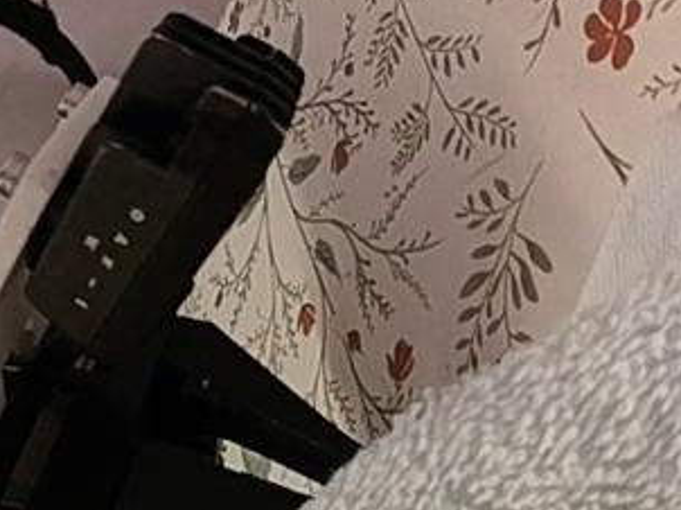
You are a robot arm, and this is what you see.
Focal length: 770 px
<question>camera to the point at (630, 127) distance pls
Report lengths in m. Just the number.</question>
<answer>0.16</answer>
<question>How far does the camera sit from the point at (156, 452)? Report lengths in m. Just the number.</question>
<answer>0.15</answer>
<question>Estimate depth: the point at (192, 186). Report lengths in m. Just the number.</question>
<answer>0.10</answer>
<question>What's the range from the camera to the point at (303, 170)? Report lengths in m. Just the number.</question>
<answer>0.28</answer>
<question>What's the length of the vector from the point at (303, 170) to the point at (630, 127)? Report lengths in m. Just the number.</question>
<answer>0.15</answer>
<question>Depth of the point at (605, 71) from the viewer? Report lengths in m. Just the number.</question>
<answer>0.17</answer>
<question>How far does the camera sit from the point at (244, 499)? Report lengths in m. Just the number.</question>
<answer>0.15</answer>
